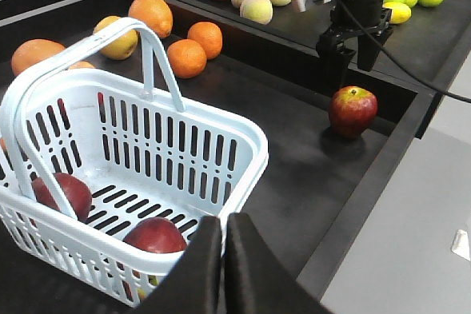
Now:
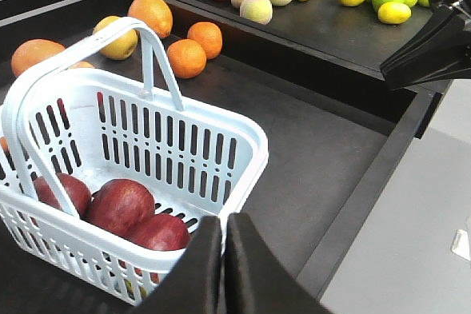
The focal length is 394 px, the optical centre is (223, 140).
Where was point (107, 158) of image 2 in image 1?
[107, 158]
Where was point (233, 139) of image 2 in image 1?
[233, 140]
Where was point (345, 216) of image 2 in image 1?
[345, 216]
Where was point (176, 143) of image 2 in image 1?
[176, 144]
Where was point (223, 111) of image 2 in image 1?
[223, 112]
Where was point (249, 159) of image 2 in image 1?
[249, 160]
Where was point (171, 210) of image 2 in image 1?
[171, 211]
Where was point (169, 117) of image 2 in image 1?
[169, 117]
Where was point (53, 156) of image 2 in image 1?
[54, 156]
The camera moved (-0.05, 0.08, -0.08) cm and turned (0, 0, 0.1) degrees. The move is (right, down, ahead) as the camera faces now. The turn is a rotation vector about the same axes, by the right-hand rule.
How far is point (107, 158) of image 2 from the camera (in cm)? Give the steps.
Match in image 1: (107, 158)
Lens distortion: small
Without the rotation = (107, 158) rotated by (0, 0, -0.1) degrees = (107, 158)
Disparity in x = 107 - 107 = 0 px, too small to triangulate
Estimated depth ~ 55.0 cm
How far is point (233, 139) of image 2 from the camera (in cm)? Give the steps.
Match in image 1: (233, 140)
Lens distortion: small
Without the rotation = (233, 140) rotated by (0, 0, -0.1) degrees = (233, 140)
Disparity in y = 140 - 139 = 1 px, too small to triangulate
Estimated depth ~ 44.5 cm
